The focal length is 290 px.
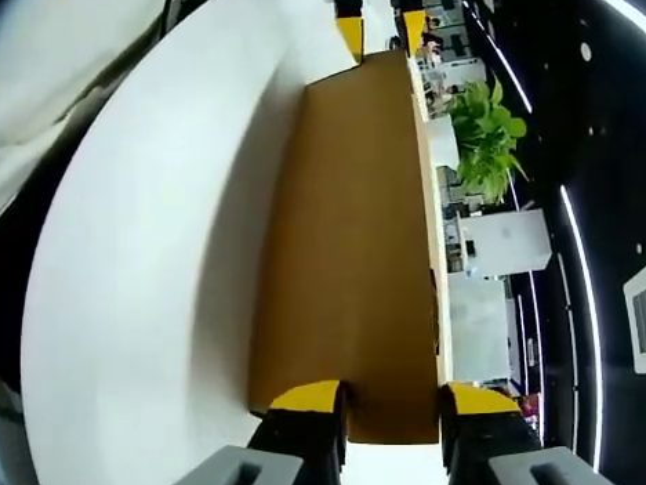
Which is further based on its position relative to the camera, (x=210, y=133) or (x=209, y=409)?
(x=210, y=133)

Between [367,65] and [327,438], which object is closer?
[327,438]

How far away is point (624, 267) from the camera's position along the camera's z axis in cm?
174.4

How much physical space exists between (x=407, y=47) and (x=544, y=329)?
18.720 ft

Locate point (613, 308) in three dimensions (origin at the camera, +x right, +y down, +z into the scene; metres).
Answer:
(3.200, 0.744, 1.957)

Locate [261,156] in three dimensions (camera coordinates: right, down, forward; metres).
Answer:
(-0.047, -0.062, 0.204)

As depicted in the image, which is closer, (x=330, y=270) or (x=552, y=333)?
(x=330, y=270)

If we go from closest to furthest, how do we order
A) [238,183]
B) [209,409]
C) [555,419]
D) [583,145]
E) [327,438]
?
[327,438]
[209,409]
[238,183]
[583,145]
[555,419]

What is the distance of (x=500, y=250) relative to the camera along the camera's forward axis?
4297mm

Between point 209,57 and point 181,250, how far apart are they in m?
0.128

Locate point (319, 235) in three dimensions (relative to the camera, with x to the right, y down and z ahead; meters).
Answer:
(-0.002, -0.004, 0.164)

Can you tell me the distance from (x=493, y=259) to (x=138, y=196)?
5.196 m

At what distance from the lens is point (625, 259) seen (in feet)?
5.632

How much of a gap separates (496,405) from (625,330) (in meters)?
3.543

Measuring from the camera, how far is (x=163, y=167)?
5.17 inches

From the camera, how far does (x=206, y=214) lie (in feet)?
0.510

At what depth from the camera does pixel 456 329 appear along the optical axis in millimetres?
1073

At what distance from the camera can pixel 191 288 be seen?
13.9 cm

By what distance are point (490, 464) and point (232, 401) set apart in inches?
5.50

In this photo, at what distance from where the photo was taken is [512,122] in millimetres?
610

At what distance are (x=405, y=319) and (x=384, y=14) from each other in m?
1.089

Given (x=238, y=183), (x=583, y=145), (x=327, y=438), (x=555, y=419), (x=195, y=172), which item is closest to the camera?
(x=327, y=438)

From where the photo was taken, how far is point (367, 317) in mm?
128
